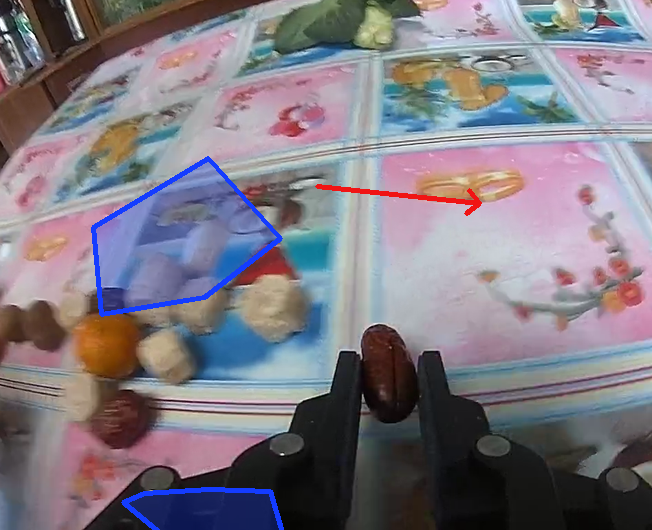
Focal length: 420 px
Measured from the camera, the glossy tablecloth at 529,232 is 16.6 centimeters away.
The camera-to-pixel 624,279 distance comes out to 13.8 centimeters.
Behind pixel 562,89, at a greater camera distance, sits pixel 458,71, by 4.2 centimeters.
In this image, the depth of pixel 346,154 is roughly 23.3 centimeters.
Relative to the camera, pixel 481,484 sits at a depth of 6.7 centimeters.
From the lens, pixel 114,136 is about 35.5 centimeters away.
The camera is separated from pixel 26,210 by 31.7 centimeters.
